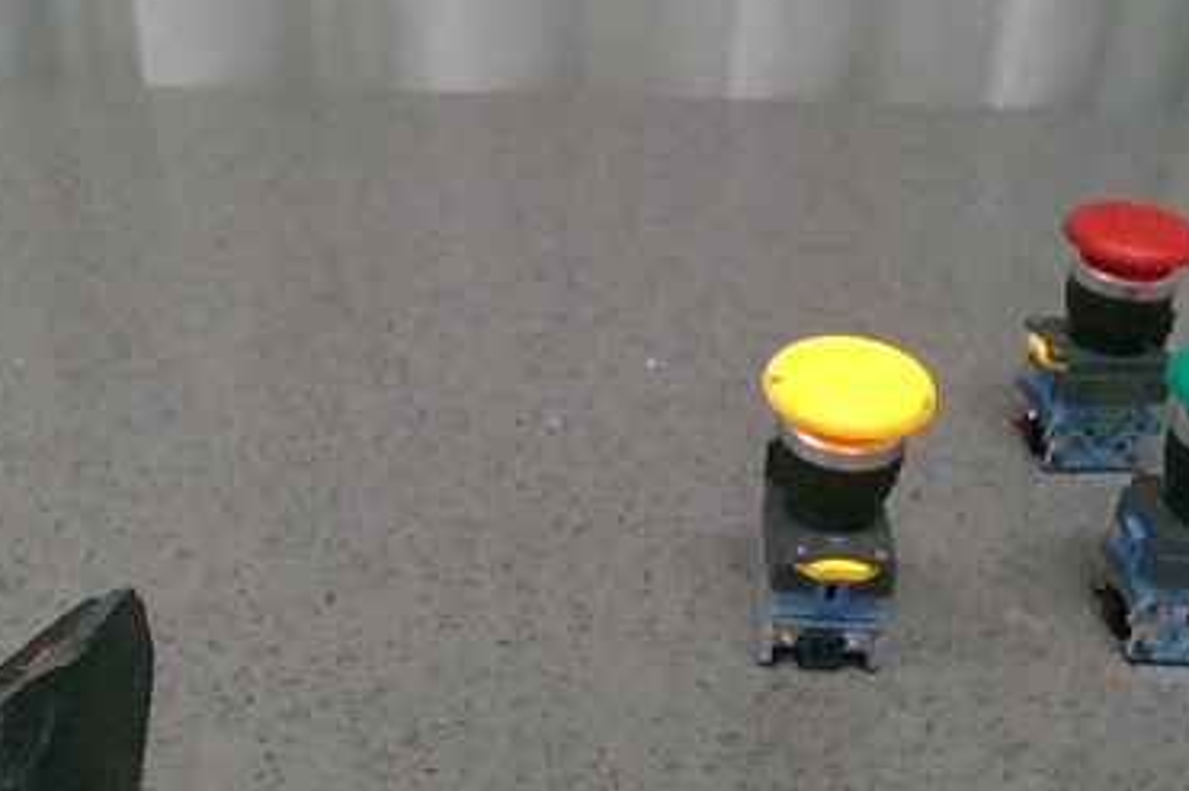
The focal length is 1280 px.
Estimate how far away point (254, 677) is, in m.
0.31
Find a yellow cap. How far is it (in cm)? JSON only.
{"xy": [844, 389], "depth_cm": 28.8}
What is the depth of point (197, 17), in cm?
68.2
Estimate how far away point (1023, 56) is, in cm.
67.7
